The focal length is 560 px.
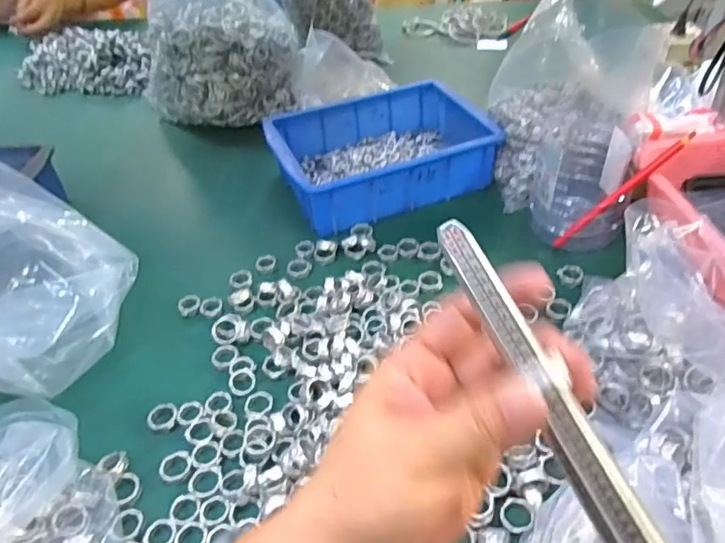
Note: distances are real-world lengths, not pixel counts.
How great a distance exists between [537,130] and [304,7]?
0.469m

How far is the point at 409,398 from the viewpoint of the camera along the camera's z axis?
22.0cm

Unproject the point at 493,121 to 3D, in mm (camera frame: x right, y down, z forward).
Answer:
(152, -174, 638)

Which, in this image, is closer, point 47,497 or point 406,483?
point 406,483

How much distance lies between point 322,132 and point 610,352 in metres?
0.450

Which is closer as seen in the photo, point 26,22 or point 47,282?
point 47,282

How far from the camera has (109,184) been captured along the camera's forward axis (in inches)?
28.41

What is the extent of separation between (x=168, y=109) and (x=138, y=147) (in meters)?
0.069

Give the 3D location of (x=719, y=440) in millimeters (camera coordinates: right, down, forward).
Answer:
(196, 93, 293)

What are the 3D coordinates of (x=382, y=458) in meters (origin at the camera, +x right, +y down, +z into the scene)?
(0.007, 0.066, 0.198)

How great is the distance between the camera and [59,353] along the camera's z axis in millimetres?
459

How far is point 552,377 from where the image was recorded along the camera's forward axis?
19.5 cm

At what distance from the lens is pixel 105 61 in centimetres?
90.8

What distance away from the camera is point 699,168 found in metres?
0.577

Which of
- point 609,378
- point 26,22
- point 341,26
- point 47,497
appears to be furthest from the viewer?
point 26,22

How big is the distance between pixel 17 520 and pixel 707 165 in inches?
26.51

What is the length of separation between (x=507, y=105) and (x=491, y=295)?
0.491 meters

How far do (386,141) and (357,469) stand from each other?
1.859 ft

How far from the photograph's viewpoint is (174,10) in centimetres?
75.8

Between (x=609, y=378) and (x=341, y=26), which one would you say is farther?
(x=341, y=26)

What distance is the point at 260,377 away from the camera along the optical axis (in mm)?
480

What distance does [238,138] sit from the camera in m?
0.814

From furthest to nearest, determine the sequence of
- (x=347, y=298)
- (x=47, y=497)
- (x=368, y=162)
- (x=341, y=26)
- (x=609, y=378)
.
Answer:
(x=341, y=26)
(x=368, y=162)
(x=347, y=298)
(x=609, y=378)
(x=47, y=497)
